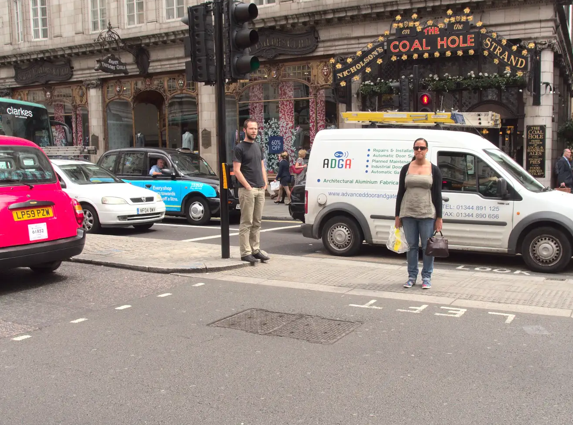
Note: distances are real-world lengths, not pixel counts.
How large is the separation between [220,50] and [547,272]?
5.57 meters

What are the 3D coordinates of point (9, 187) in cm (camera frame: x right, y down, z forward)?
(-328, -30, 699)

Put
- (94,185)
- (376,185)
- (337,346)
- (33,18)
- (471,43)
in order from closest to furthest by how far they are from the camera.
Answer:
(337,346) < (376,185) < (94,185) < (471,43) < (33,18)

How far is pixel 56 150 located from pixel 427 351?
14607mm

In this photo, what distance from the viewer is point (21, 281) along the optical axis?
7643mm

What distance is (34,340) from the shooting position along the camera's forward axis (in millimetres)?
5182

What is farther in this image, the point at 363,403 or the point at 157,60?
the point at 157,60

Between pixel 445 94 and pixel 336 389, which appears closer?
pixel 336 389

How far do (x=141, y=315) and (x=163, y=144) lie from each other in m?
19.9

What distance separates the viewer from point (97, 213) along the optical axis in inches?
477

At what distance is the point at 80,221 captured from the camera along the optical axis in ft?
25.7

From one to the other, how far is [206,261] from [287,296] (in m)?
2.17

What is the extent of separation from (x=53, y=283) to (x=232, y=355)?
12.2 feet

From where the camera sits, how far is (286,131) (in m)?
21.8

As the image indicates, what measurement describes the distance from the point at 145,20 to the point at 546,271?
20.7 m

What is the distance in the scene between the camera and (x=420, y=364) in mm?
4483

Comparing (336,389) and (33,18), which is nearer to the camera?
(336,389)

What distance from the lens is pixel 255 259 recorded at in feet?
28.4

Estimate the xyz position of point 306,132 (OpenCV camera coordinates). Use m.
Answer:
(0.73, -2.88, 21.23)

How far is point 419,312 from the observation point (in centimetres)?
593

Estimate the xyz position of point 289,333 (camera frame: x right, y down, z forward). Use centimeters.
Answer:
(3, 108, 531)

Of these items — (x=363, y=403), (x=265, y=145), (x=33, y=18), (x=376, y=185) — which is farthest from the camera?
(x=33, y=18)

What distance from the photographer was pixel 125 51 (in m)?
24.7
